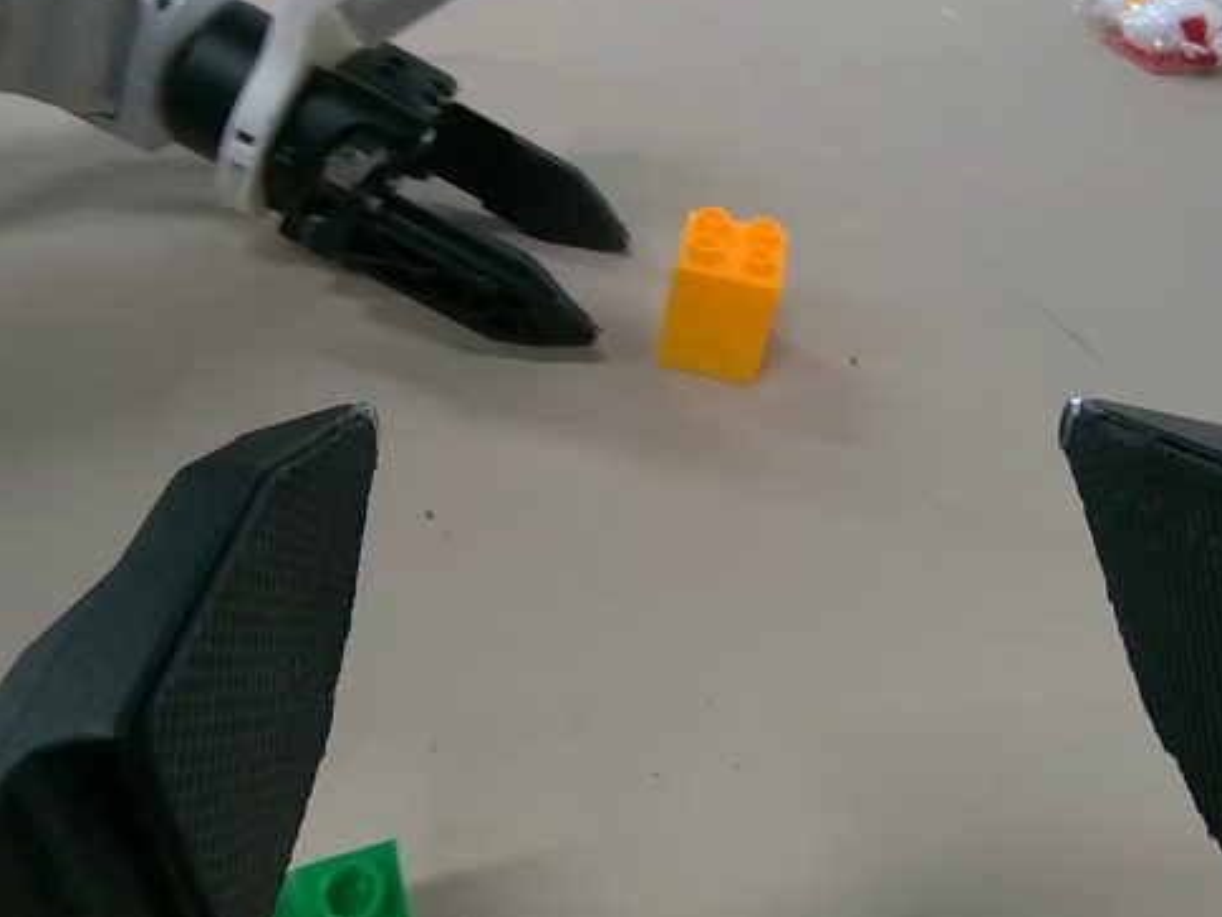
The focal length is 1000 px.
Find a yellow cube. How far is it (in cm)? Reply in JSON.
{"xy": [725, 291], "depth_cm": 27.8}
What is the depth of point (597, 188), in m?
0.363
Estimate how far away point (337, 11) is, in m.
0.272
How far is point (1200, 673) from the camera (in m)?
0.078
